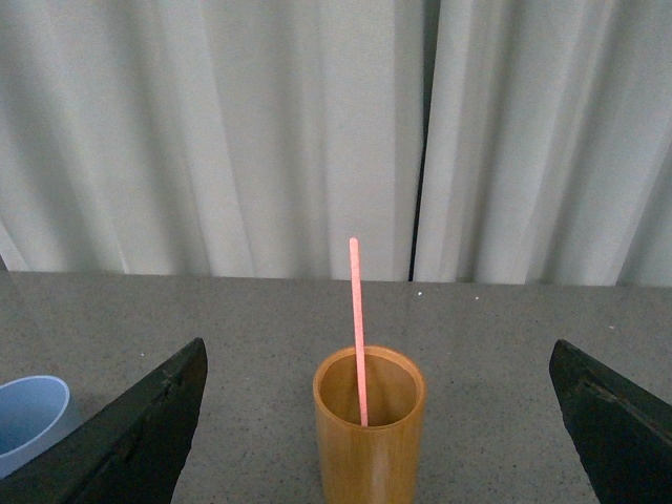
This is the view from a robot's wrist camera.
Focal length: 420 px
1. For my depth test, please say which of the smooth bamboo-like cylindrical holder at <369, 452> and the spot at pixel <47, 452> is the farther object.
The smooth bamboo-like cylindrical holder at <369, 452>
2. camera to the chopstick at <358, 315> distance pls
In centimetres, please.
31.4 centimetres
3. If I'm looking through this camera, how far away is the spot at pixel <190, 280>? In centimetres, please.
66.3 centimetres
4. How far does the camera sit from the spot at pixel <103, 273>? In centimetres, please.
68.9 centimetres
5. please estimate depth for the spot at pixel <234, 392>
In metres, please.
0.462 metres
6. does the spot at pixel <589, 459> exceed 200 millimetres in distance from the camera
No
